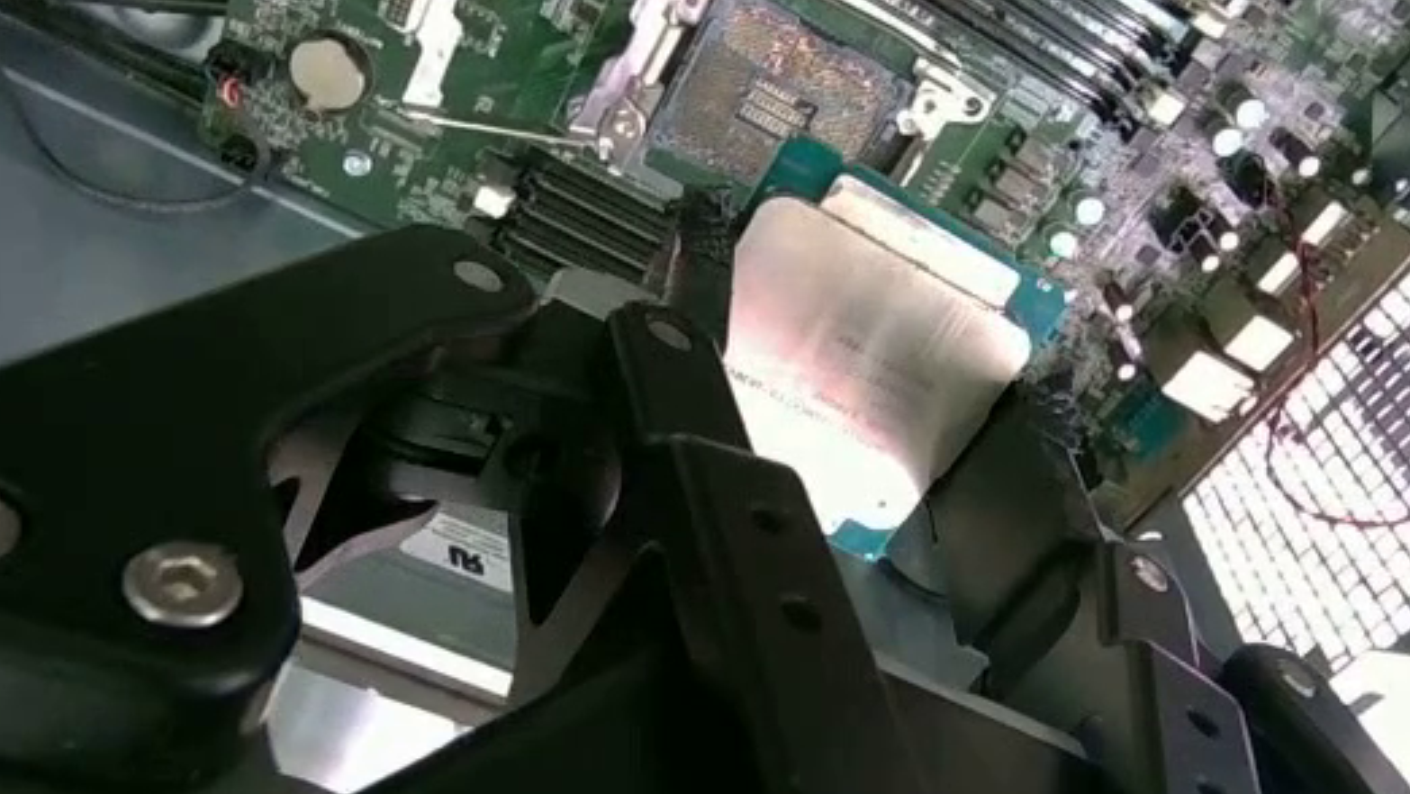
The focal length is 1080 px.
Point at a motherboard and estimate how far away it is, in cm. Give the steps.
Location: (1098, 12)
Opposite edges: (206, 121), (1368, 121)
Apparent size = 1368 - 206 = 1162 px
Actual size ~ 32.9 cm
Depth = focal length * actual size / apparent size = 1080 * 32.9 / 1162 = 30.6 cm
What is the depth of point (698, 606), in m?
0.077
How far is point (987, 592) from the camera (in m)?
0.136
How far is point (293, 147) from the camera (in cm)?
31.0
